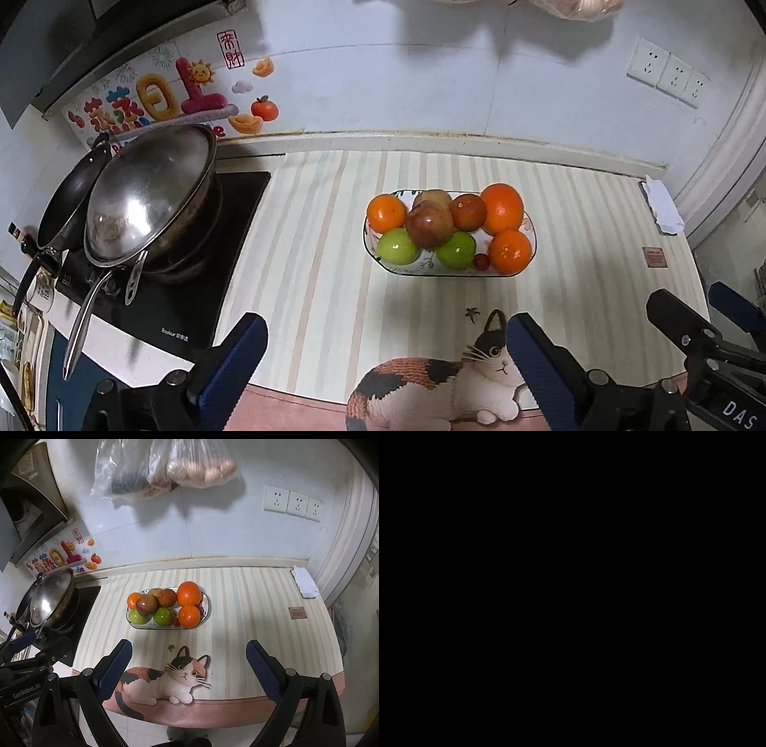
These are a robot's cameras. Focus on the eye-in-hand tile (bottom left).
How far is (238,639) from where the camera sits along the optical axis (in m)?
0.391

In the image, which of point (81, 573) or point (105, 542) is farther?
point (81, 573)

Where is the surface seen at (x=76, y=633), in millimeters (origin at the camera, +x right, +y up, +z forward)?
(-464, -139, 460)

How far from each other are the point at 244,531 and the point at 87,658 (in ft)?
2.333

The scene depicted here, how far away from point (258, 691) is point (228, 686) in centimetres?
8.4

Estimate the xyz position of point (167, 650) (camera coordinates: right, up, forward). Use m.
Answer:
(-0.062, -0.146, 0.397)

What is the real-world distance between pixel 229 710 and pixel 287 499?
2.087ft

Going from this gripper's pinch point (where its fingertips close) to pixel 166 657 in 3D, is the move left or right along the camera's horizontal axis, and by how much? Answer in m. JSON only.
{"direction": "left", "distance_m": 0.065}

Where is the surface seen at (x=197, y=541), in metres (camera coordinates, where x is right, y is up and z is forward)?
(0.029, 0.209, 0.499)

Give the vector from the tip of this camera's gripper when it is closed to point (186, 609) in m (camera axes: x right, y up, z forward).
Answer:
(-0.007, 0.012, 0.265)

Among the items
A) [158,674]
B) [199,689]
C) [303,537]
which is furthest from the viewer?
[303,537]

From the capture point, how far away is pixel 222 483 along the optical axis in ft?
0.884

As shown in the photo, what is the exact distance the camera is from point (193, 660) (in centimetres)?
37.2

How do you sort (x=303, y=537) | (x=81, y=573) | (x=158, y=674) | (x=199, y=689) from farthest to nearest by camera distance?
(x=81, y=573)
(x=303, y=537)
(x=158, y=674)
(x=199, y=689)

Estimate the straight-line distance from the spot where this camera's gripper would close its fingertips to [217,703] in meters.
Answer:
0.283

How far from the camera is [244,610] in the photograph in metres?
0.443

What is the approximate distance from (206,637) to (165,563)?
33.7 centimetres

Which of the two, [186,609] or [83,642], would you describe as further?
[83,642]

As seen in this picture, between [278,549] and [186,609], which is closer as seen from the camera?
[186,609]

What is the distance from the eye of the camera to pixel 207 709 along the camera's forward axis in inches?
11.28

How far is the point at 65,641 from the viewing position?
0.118m

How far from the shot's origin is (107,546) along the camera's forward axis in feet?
1.684

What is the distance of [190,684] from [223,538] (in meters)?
0.474

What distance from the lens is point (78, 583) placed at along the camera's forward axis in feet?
2.168

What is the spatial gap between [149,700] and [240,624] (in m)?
0.339

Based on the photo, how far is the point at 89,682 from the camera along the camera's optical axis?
0.059 m

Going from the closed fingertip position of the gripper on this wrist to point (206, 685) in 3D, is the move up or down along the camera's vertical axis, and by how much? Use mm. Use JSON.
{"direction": "down", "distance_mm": 182}
